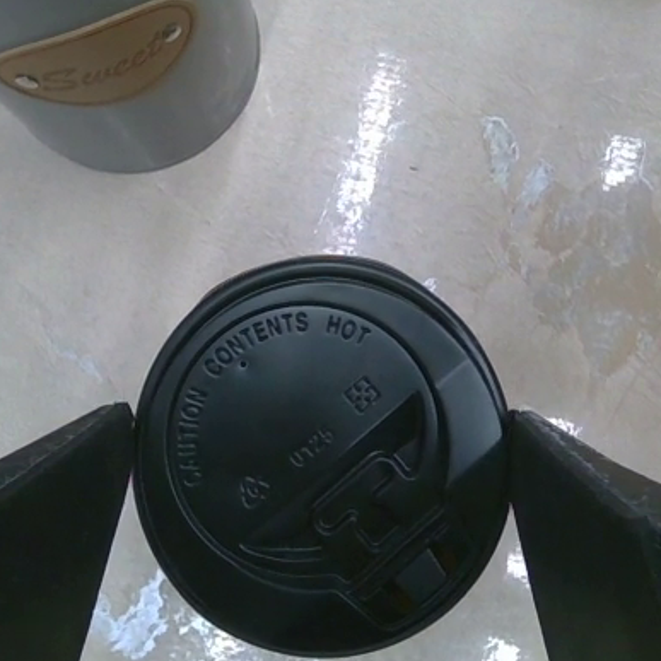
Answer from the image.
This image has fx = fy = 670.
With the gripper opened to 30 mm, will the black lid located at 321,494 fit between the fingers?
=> no
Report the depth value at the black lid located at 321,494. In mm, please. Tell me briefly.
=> From the viewpoint of this photo, the black lid located at 321,494 is 138 mm away.
